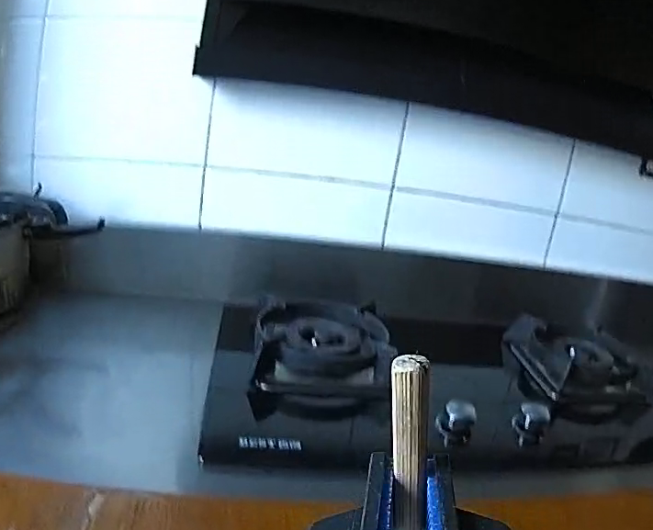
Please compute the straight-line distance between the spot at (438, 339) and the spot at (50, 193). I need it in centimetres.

74.4 centimeters.

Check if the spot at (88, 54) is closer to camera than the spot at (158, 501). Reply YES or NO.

NO.

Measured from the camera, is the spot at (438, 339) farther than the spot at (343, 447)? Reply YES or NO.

YES.

